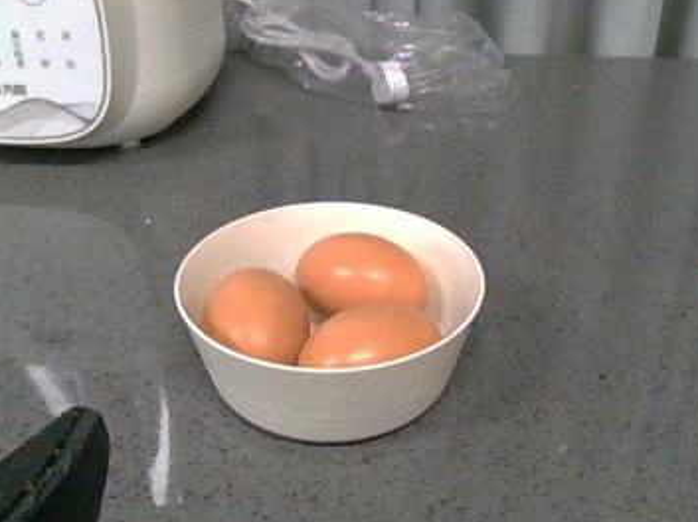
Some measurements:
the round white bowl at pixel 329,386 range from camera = 0.262 metres
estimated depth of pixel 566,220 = 0.445 metres
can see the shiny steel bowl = no
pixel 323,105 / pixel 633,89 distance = 0.255 metres
